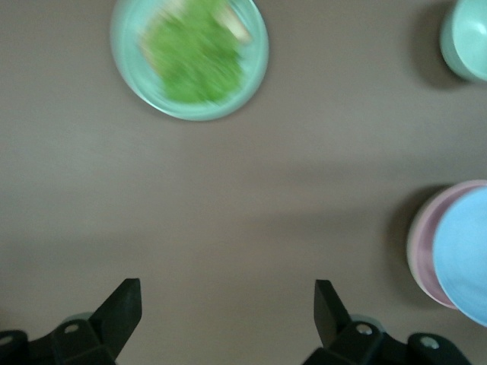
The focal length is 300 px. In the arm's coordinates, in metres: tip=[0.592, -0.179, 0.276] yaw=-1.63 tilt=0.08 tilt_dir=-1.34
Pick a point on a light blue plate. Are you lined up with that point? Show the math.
Light blue plate: pixel (460, 237)
Where the gripper would land: (224, 215)
Offset right in the image ~ 0.346 m
Offset up in the image ~ -0.037 m
Image right, in the arm's axes = (cos(yaw), sin(yaw)) = (cos(-1.63), sin(-1.63)) = (-0.059, -0.998)
Image up, in the arm's axes = (-sin(yaw), cos(yaw)) = (0.998, -0.059)
Move = offset right * image right + offset up * image up = 0.346 * (-0.059, -0.998) + (-0.037) * (0.998, -0.059) = (-0.057, -0.343) m
New position = tip + move = (0.592, -0.179) + (-0.057, -0.343) = (0.535, -0.522) m
Length of the move = sqrt((-0.057)**2 + (-0.343)**2) = 0.348 m
Lined up (within 0.02 m)? 0.348 >= 0.02, so no
